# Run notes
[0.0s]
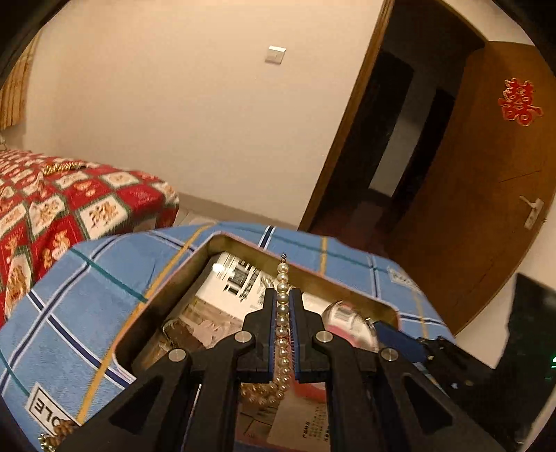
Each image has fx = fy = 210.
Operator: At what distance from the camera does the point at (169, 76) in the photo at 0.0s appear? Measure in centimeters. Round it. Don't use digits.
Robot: Eighty-one centimetres.
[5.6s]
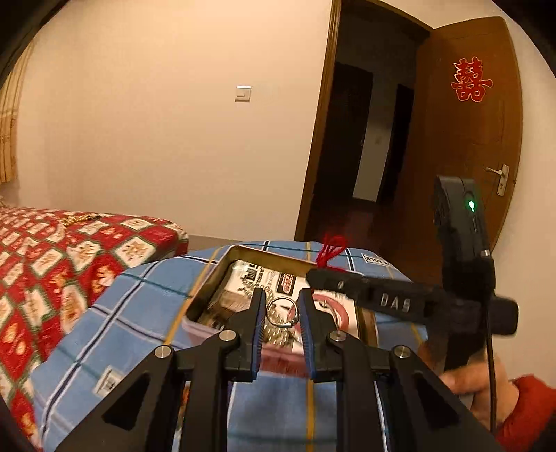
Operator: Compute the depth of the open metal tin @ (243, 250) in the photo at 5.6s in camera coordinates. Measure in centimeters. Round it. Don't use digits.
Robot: Thirty centimetres.
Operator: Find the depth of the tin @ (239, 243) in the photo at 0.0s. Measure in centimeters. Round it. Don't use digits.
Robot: Nineteen centimetres.
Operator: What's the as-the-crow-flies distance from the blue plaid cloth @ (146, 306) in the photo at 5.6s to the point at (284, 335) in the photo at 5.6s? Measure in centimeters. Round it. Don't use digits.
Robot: Seventeen centimetres.
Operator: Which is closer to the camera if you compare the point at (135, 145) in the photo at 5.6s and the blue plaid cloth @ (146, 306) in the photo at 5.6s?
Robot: The blue plaid cloth @ (146, 306) in the photo at 5.6s.
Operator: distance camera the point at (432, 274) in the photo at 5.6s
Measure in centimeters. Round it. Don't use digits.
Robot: One hundred three centimetres.
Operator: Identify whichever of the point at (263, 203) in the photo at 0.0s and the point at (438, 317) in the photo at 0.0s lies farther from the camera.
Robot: The point at (263, 203) in the photo at 0.0s.
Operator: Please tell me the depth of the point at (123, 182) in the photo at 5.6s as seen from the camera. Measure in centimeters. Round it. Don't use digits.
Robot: One hundred fifteen centimetres.
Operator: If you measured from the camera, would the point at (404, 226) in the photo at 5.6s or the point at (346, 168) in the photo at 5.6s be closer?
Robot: The point at (404, 226) in the photo at 5.6s.
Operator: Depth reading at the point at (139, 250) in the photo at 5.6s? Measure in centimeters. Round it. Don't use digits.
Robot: Thirty-four centimetres.
